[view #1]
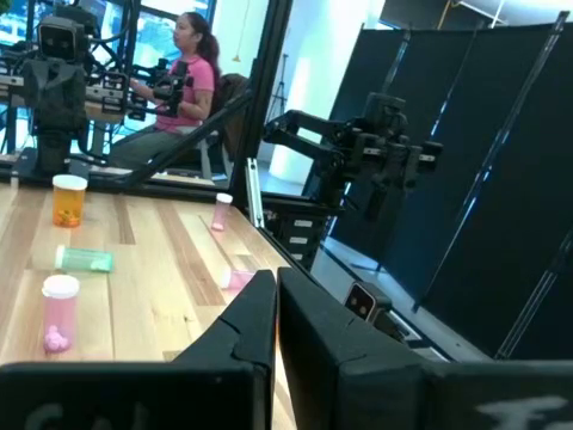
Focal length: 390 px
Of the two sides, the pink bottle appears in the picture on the left.
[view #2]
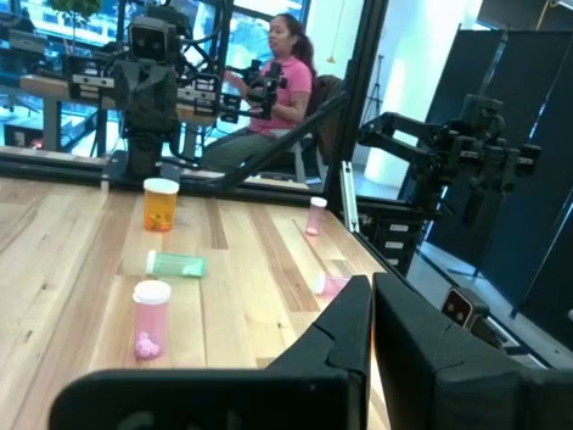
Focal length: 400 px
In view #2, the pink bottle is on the left.
